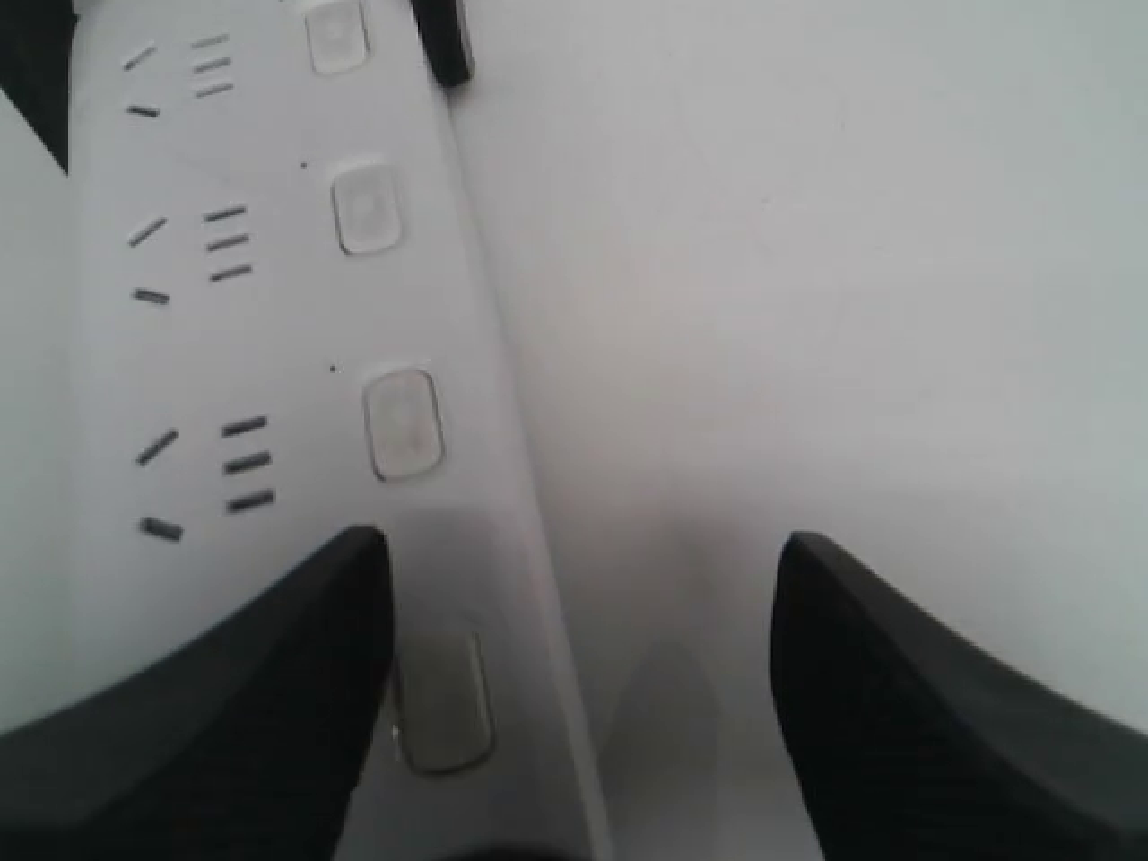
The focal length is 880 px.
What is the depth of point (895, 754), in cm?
8.2
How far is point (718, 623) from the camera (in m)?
0.15
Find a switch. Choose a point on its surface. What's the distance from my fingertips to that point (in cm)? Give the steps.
Where the fingertips would meet: at (583, 642), depth ≈ 12.0 cm
Switch: at (336, 34), depth ≈ 17.6 cm
Ahead = object depth − fingertip depth = 17.6 − 12.0 = 5.6 cm
Right of the fingertips ≈ -4.8 cm
Down from the fingertips ≈ -10.5 cm
Straight-line distance = √(ahead² + right² + down²) = √(5.6² + (-4.8)² + (-10.5)²) = 12.8 cm
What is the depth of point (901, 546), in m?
0.15
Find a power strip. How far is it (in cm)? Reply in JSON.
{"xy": [296, 377], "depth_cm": 14.7}
